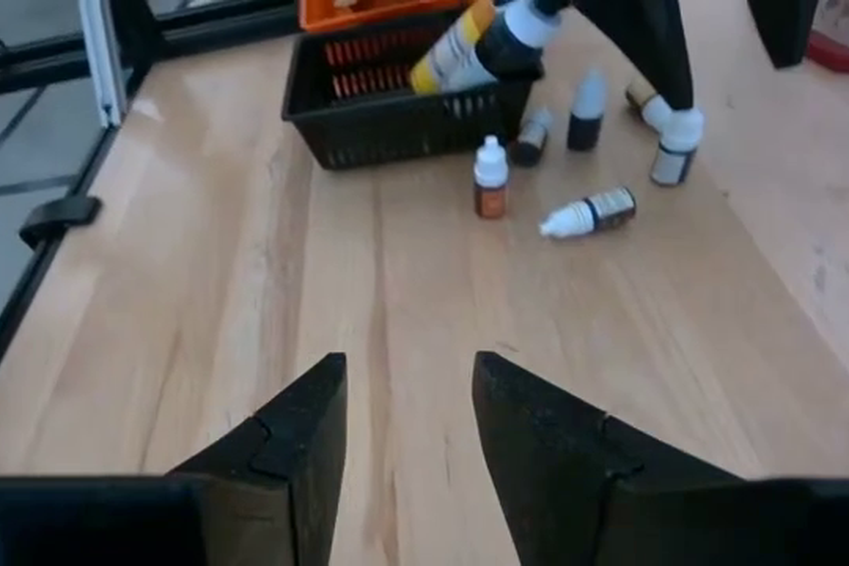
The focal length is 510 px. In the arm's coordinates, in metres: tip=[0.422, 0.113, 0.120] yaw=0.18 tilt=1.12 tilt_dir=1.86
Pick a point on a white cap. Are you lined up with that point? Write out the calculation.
White cap: pixel (491, 156)
Spot straight below the gripper: (455, 543)
Error right in the image ≈ 0.045 m
Error up in the image ≈ 0.176 m
Image right, in the arm's axes = (cos(yaw), sin(yaw)) = (cos(0.18), sin(0.18)) = (0.984, 0.179)
Image up, in the arm's axes = (-sin(yaw), cos(yaw)) = (-0.179, 0.984)
Move = error right × image right + error up × image up = 0.045 × (0.984, 0.179) + 0.176 × (-0.179, 0.984) = (0.013, 0.181) m
New position = tip + move = (0.422, 0.113) + (0.013, 0.181) = (0.435, 0.294) m
Length of the move = √(0.013² + 0.181²) = 0.181 m
Lined up (within 0.02 m)? 0.181 ≥ 0.02, so no
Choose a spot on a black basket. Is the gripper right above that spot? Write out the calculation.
Black basket: pixel (365, 123)
Spot straight below the gripper: (455, 543)
Error right in the image ≈ -0.021 m
Error up in the image ≈ 0.229 m
Image right, in the arm's axes = (cos(yaw), sin(yaw)) = (cos(0.18), sin(0.18)) = (0.984, 0.179)
Image up, in the arm's axes = (-sin(yaw), cos(yaw)) = (-0.179, 0.984)
Move = error right × image right + error up × image up = -0.021 × (0.984, 0.179) + 0.229 × (-0.179, 0.984) = (-0.062, 0.222) m
New position = tip + move = (0.422, 0.113) + (-0.062, 0.222) = (0.360, 0.335) m
Length of the move = √((-0.062)² + 0.222²) = 0.230 m
Lined up (within 0.02 m)? 0.230 ≥ 0.02, so no
